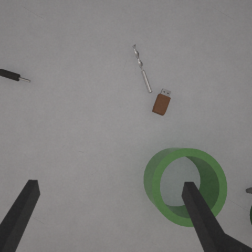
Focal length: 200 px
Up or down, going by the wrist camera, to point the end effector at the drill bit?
Up
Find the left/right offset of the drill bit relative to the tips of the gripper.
Right: 46 millimeters
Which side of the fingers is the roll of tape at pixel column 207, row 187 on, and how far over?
Right: 134 millimeters
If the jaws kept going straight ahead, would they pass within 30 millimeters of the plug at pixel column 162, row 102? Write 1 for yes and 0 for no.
0
